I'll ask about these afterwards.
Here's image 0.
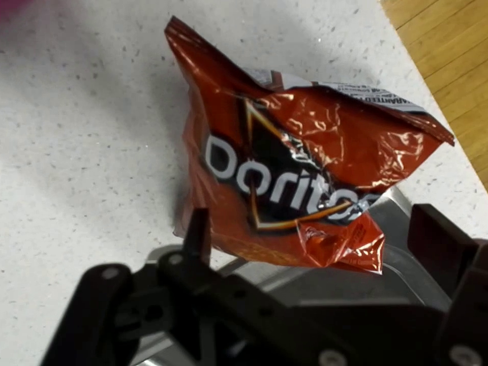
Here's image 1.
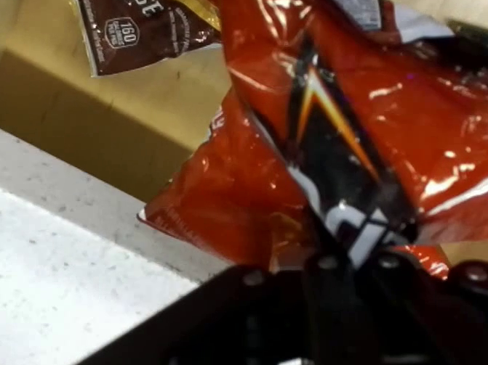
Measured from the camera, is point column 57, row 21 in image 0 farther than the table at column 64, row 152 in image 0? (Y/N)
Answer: N
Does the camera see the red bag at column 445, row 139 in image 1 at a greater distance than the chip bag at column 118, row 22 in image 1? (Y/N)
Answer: N
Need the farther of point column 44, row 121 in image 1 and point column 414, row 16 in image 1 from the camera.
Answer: point column 44, row 121 in image 1
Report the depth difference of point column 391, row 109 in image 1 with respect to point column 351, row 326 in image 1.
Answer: roughly 3.0 cm
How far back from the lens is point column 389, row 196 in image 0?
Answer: roughly 27.5 cm
